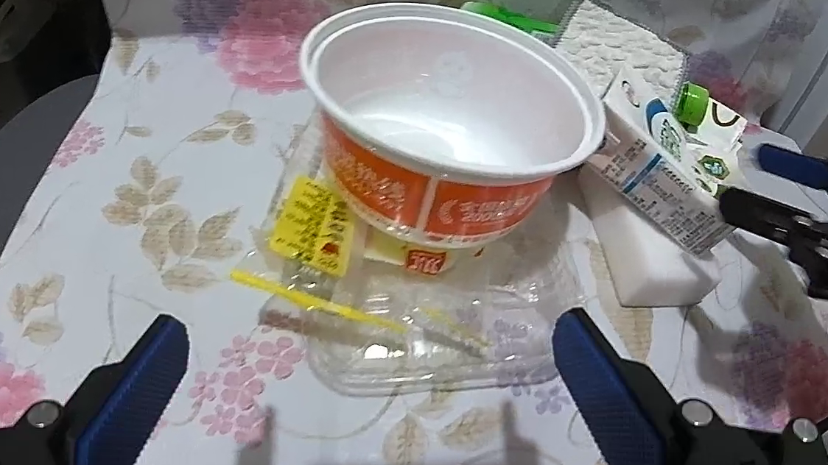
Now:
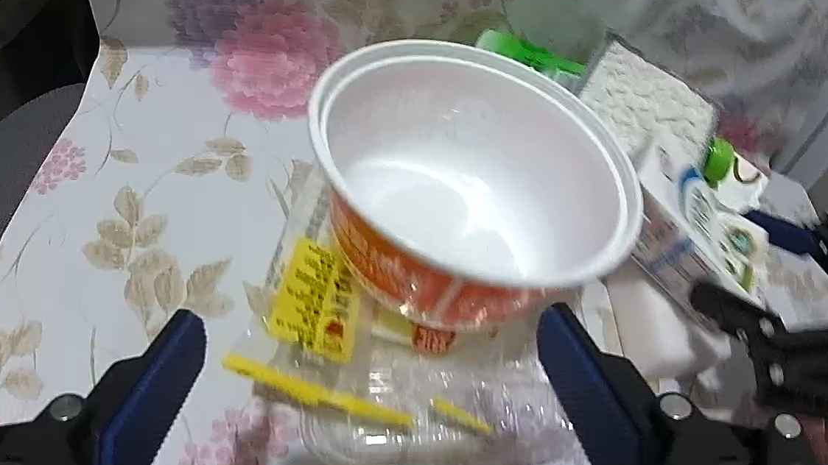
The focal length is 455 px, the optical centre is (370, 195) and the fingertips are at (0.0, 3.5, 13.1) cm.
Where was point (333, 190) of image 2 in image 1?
[326, 119]
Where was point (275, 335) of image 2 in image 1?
[277, 251]
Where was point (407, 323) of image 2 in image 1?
[400, 247]
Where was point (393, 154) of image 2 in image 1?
[381, 109]
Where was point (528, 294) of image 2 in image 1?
[505, 197]
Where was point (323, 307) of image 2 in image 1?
[320, 231]
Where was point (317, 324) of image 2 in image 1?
[315, 244]
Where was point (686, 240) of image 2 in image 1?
[656, 157]
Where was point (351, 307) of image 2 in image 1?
[346, 233]
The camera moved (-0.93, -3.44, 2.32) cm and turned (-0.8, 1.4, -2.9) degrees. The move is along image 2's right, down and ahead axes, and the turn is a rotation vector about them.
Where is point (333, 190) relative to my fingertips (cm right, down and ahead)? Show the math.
Same point in image 1: (326, 119)
Lens distortion: small
Without the rotation = (326, 119) rotated by (0.8, -1.4, 2.9) degrees = (319, 110)
Parallax in y = 110 − 190 = -80 px
Pixels from centre = 110 − 195 = -85 px
Depth = (focal length × move down − pixels from centre × move ahead) / parallax = (455 × (-3.44) − (-85) × 2.32) / (-80) = (-1565.2 − (-197.2)) / (-80) = -1368 / (-80) = 17.1 cm
Right of the camera = (x − centre x) × depth / focal length = (333 − 370) × 17.1 / 455 = -1.4 cm
Down from the camera = (y − centre y) × depth / focal length = (190 − 195) × 17.1 / 455 = -0.2 cm
Offset = (right, down, depth) − fingertips = (-1.4, -0.2, 17.1) − (0.0, 3.5, 13.1) = (-1.4, -3.7, 4.0) cm
Between the fingers? no
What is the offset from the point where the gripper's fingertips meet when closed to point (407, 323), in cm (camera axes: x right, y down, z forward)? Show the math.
Same point in image 1: (400, 247)
Lens distortion: small
Without the rotation = (400, 247) rotated by (0.8, -1.4, 2.9) degrees = (386, 242)
Parallax in y = 242 − 323 = -81 px
Pixels from centre = 242 − 195 = 47 px
Depth = (focal length × move down − pixels from centre × move ahead) / parallax = (455 × (-3.44) − 47 × 2.32) / (-81) = (-1565.2 − 109.04) / (-81) = -1674.24 / (-81) = 20.7 cm
Right of the camera ≈ 1.7 cm
Down from the camera ≈ 6.0 cm
Offset = (right, down, depth) − fingertips = (1.7, 6.0, 20.7) − (0.0, 3.5, 13.1) = (1.7, 2.5, 7.6) cm
Between the fingers? no
